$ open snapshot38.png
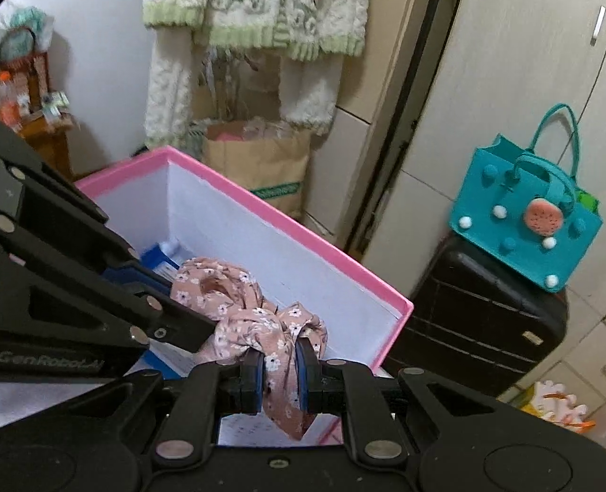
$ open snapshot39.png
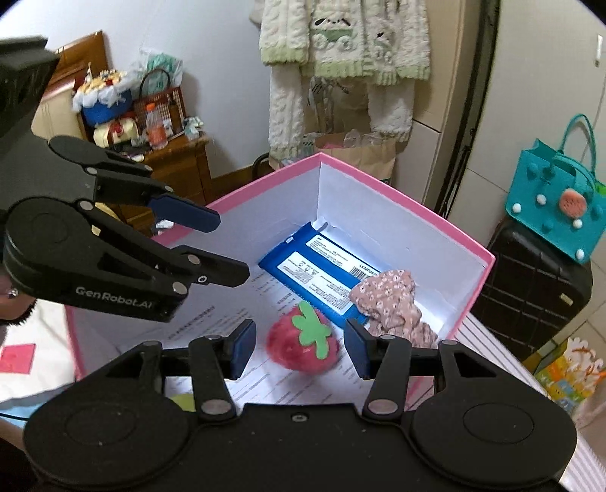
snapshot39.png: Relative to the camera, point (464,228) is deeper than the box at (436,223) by 27 inches.
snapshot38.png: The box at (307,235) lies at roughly 8 inches from the camera.
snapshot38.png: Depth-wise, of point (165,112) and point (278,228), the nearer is point (278,228).
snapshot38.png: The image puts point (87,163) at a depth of 49 inches.
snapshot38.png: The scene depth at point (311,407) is 4 inches.
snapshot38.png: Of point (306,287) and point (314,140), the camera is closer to point (306,287).
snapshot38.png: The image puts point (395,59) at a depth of 35 inches.
